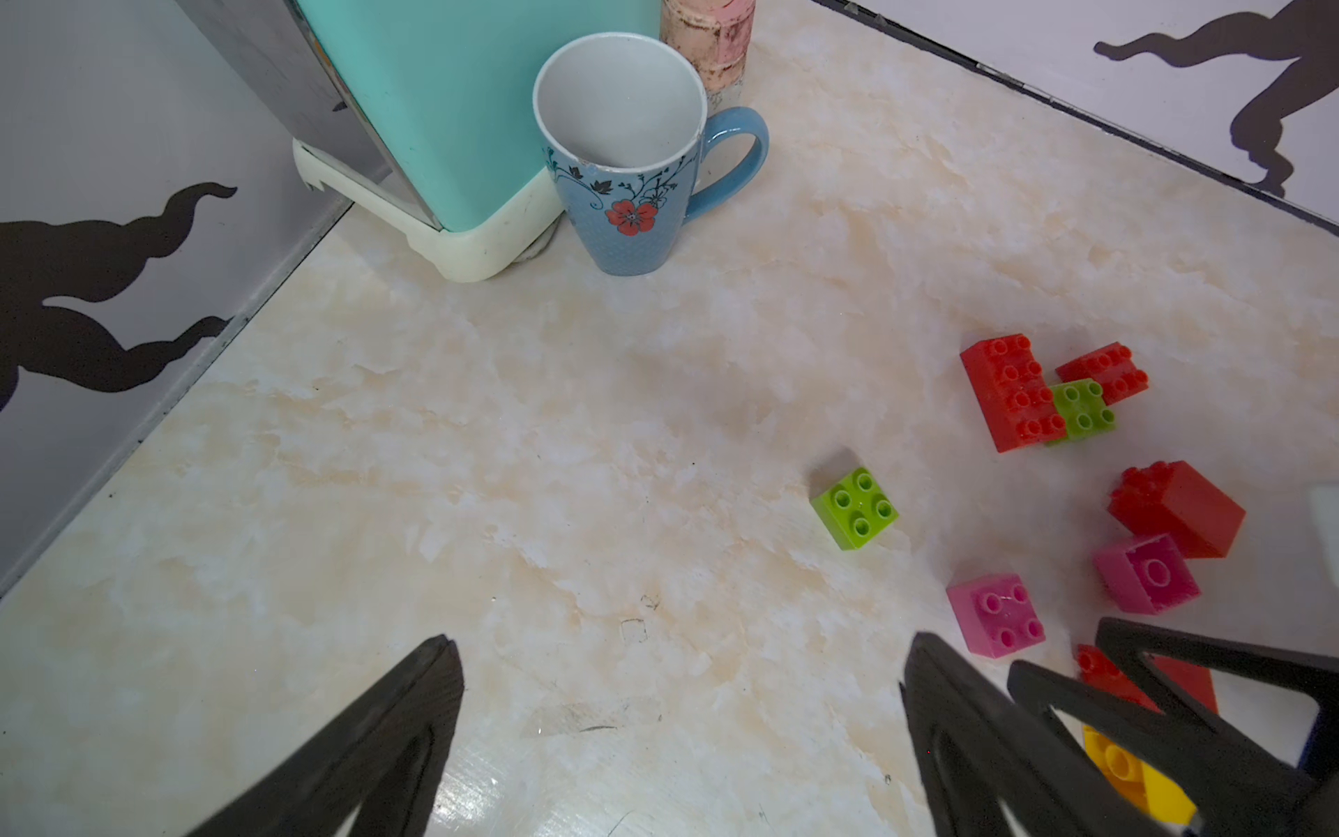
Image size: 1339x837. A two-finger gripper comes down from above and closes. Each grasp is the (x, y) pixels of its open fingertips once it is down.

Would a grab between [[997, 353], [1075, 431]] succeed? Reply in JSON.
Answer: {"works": false, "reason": "too_narrow"}

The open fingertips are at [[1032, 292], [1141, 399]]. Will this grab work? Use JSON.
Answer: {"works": false, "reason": "off_balance"}

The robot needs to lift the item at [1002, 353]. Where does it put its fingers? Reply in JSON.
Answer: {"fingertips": [[1046, 372], [1082, 459]]}

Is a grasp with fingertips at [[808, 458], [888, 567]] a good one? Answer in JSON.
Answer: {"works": true}

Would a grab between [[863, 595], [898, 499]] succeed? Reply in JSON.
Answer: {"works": false, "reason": "slips"}

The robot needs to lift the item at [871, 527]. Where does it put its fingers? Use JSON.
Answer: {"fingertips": [[812, 538], [884, 483]]}

